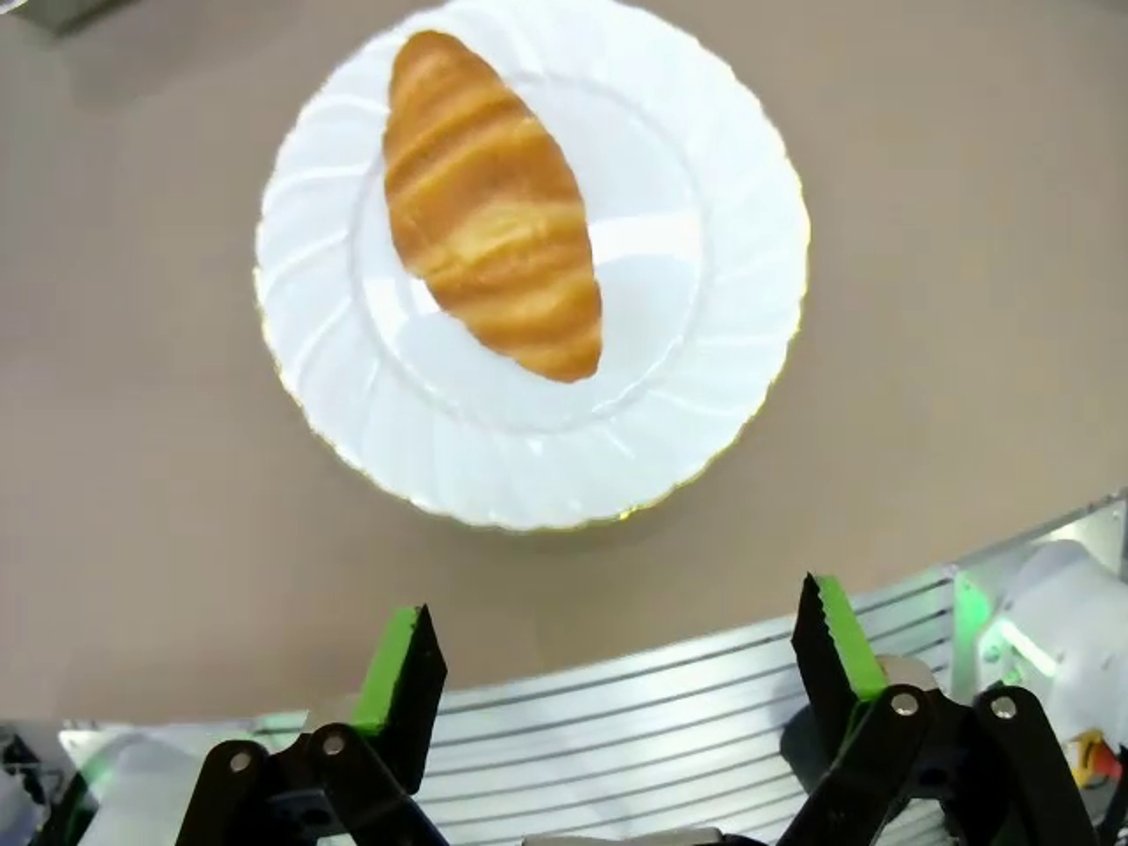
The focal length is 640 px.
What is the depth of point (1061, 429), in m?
0.292
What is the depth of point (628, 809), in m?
0.490
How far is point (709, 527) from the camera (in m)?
0.284
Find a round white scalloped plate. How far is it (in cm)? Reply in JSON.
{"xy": [705, 353], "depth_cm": 25.5}
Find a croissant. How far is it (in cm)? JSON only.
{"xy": [492, 203], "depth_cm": 20.4}
